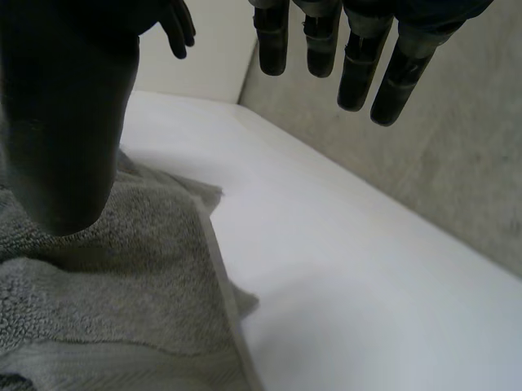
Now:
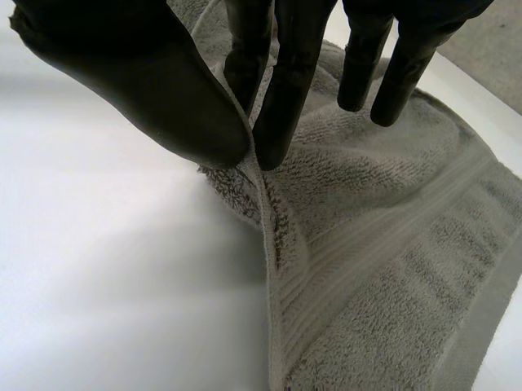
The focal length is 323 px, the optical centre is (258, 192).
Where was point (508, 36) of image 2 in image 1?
[343, 124]
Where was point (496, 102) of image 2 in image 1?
[350, 177]
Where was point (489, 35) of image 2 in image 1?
[331, 124]
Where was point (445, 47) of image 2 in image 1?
[303, 135]
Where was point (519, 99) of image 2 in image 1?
[366, 172]
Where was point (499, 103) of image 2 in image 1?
[352, 177]
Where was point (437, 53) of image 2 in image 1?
[297, 141]
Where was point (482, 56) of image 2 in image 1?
[331, 141]
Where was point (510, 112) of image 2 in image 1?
[362, 183]
